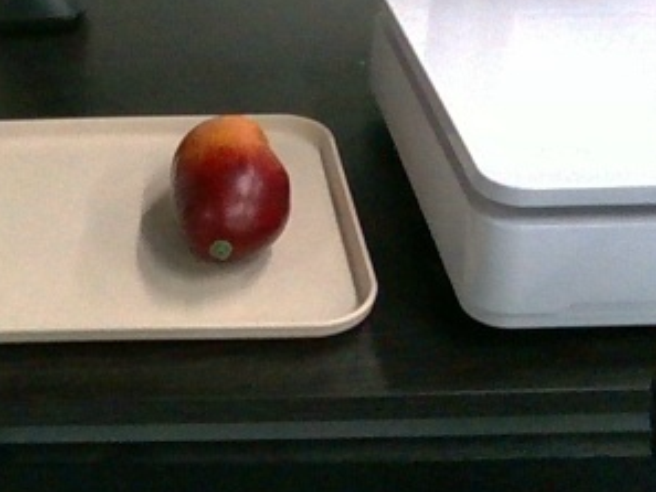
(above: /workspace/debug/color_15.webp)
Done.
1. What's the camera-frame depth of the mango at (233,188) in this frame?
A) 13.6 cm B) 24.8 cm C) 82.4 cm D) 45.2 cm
D)
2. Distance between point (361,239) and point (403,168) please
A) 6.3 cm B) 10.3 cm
B)
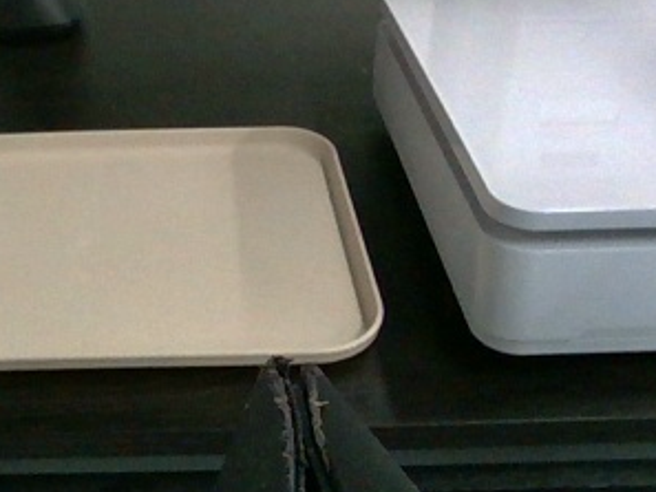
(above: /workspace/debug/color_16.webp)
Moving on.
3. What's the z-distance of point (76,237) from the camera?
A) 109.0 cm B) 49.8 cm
B)
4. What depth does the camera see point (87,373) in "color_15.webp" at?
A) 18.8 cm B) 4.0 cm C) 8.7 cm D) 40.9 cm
D)
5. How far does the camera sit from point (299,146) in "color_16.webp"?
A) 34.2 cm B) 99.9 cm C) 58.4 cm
C)
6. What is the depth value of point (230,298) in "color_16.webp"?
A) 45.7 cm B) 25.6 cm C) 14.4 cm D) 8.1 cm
A)
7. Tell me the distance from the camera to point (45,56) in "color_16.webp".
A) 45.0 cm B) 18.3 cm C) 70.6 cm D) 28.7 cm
C)
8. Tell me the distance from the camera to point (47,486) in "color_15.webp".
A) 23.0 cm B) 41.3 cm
B)
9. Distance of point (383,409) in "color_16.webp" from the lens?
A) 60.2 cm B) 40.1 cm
B)
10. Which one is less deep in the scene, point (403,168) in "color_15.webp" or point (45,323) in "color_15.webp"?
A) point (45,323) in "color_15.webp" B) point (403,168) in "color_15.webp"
A)
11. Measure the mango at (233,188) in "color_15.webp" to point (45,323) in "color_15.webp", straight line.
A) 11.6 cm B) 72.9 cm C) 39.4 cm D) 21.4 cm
A)
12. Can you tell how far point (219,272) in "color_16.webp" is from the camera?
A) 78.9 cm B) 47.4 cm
B)
